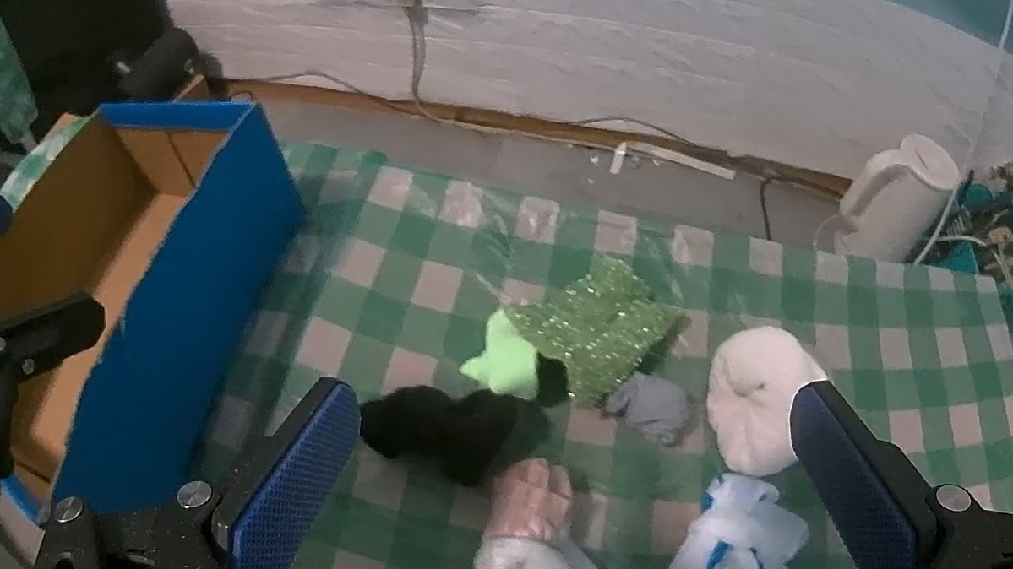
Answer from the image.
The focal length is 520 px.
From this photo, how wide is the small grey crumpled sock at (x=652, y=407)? About 0.036 metres, judging by the image.
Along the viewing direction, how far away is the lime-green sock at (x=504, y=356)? Looks like 0.290 metres.
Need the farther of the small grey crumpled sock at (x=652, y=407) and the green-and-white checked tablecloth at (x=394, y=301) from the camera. It would be the green-and-white checked tablecloth.
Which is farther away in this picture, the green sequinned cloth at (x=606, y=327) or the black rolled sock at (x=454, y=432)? The green sequinned cloth is more distant.
